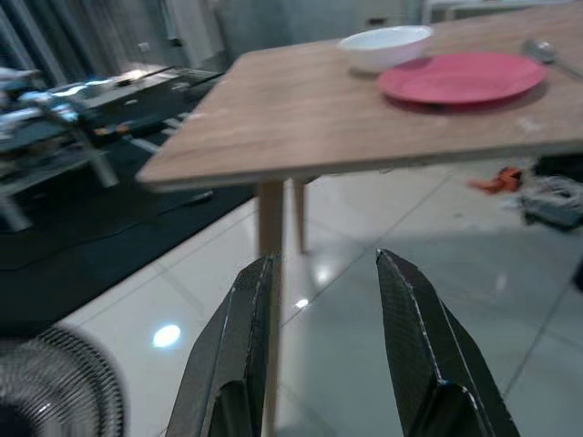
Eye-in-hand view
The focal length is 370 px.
The real-world distance between the surface at 101,391 and the surface at 561,76 is approximately 27.7 in.
Looking through the camera, the surface at 540,363 is about 33.4 in away.
Along the camera's viewing axis, the surface at 243,340 is 2.9 in out.
